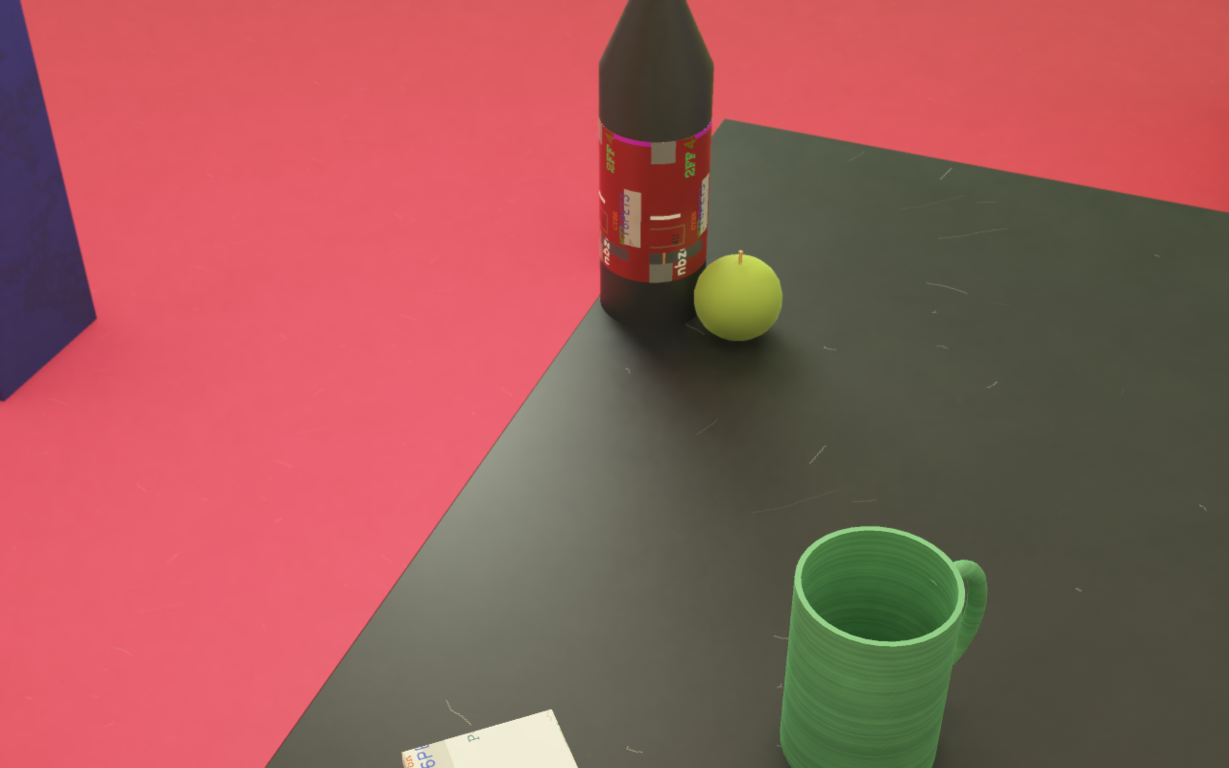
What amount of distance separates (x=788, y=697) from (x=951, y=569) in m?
0.106

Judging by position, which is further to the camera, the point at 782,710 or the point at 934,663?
the point at 782,710

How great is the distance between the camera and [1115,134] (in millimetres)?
3026

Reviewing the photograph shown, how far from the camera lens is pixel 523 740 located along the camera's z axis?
68.5 cm

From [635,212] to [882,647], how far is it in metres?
0.427

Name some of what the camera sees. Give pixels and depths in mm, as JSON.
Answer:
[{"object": "mug", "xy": [868, 680], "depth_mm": 762}]

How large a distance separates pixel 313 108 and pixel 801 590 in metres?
2.510

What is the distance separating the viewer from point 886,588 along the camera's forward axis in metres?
0.831

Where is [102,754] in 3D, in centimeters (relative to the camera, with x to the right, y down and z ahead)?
(-59.4, 42.9, 186.9)

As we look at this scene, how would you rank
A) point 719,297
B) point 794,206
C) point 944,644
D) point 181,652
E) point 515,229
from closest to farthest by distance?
point 944,644 < point 719,297 < point 794,206 < point 181,652 < point 515,229

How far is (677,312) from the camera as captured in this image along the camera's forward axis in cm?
113.6

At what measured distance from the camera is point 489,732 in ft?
2.259

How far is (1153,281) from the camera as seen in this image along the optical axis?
46.76 inches

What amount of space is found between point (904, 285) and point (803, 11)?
2.391m

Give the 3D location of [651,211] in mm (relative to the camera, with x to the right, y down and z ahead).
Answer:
(25, -116, 1081)

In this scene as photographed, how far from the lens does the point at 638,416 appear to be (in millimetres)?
1063

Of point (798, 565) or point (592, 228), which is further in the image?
point (592, 228)

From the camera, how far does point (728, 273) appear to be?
43.24 inches
